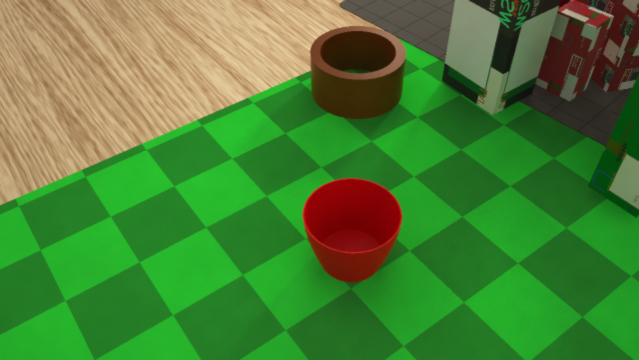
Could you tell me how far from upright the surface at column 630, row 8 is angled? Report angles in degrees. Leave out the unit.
0
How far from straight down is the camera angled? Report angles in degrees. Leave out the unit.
45
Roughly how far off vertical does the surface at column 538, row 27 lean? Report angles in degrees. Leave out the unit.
0
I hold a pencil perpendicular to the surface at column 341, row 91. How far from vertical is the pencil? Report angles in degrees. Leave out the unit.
90
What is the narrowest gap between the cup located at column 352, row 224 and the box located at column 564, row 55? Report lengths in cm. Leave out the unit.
26.4
